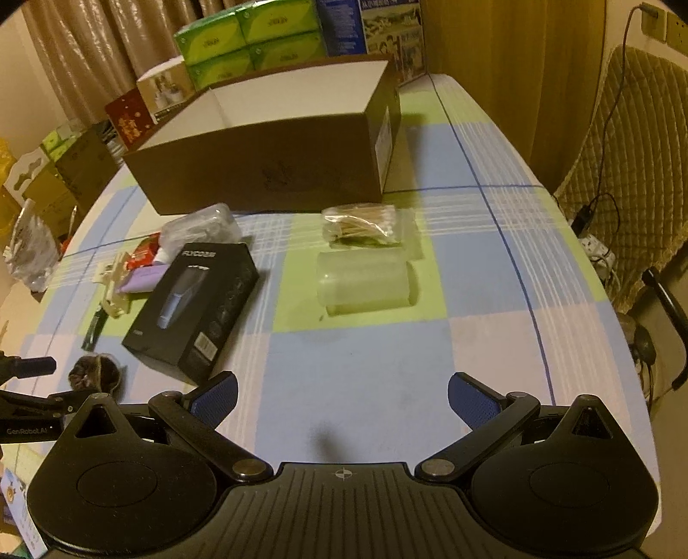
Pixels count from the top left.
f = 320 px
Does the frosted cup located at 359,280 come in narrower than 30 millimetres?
no

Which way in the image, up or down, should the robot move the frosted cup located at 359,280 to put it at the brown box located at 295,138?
up

